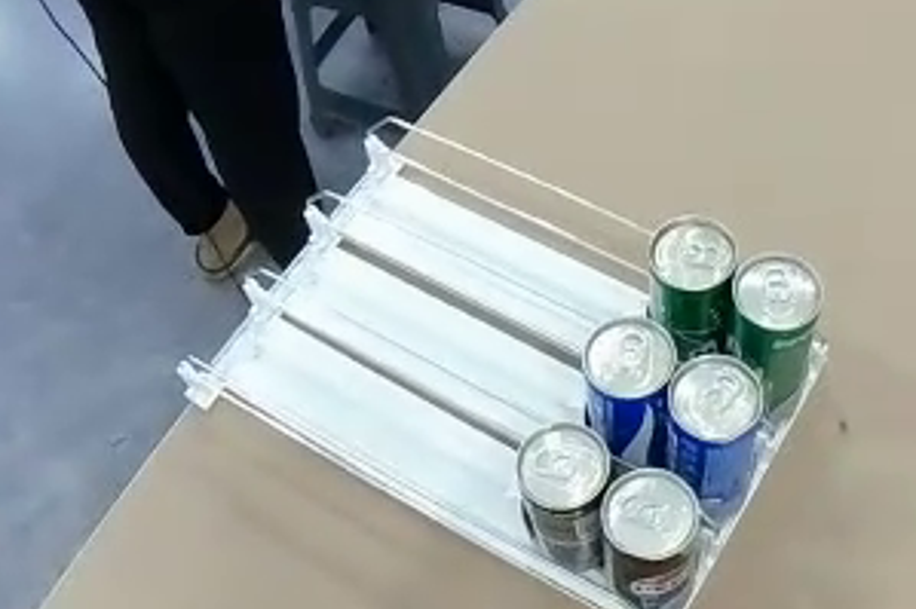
Is the green can at pixel (776, 292) small enough across to fit between gripper fingers set to 9 centimeters? Yes or no?
Answer: yes
Judging by the image, which way, down or up, should the dark can at pixel (647, 506) go to reach the green can at pixel (776, 292)?
Answer: up
Taking the blue can at pixel (626, 356) as the starting point, is the dark can at pixel (647, 506) up or down in the frame?
Answer: down
Imagine someone sliding the green can at pixel (776, 292) over to the blue can at pixel (626, 356). Right or left, in the image?
Answer: left
